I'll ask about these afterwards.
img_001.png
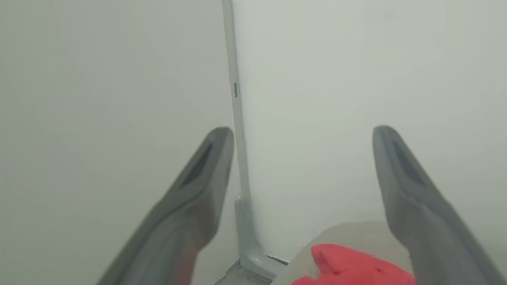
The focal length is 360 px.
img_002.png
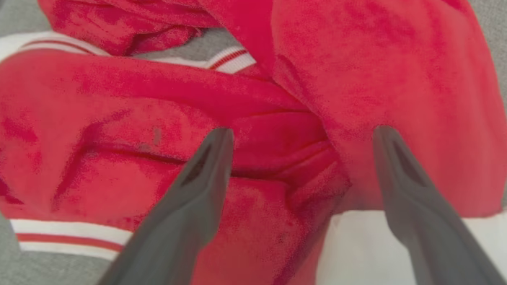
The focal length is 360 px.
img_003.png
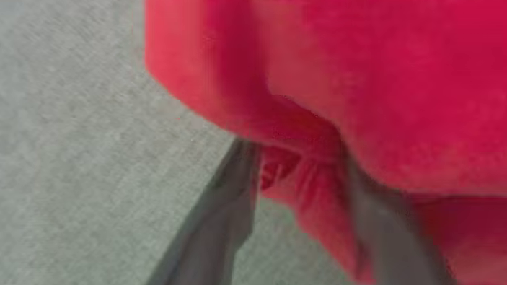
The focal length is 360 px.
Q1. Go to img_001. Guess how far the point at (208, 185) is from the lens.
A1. about 8.6 cm

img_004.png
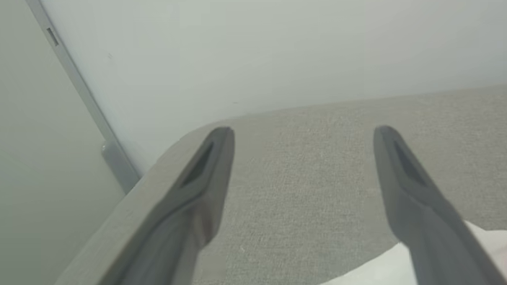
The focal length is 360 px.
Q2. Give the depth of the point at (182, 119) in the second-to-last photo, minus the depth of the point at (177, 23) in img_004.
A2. -58.5 cm

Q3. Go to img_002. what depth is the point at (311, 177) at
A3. about 13.1 cm

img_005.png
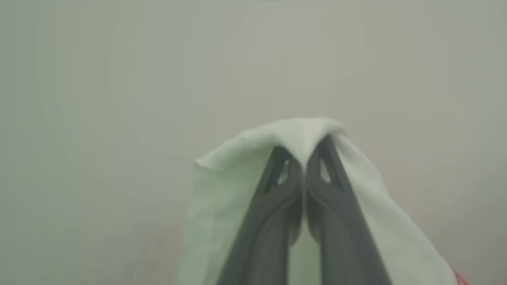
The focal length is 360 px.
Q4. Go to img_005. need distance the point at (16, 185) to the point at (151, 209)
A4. about 9.8 cm

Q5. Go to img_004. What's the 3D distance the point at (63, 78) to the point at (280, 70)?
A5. about 47.6 cm

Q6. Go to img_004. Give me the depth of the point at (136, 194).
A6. about 48.4 cm

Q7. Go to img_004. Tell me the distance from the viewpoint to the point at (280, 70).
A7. about 70.4 cm

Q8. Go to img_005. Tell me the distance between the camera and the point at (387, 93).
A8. about 33.8 cm

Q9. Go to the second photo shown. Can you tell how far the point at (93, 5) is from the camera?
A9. about 16.3 cm

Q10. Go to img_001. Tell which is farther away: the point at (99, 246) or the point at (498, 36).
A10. the point at (99, 246)

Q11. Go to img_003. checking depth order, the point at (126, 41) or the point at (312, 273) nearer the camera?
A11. the point at (312, 273)

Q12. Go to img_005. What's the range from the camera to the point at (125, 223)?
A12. about 32.1 cm

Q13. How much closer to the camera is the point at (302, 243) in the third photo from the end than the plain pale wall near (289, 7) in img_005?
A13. 18.3 cm

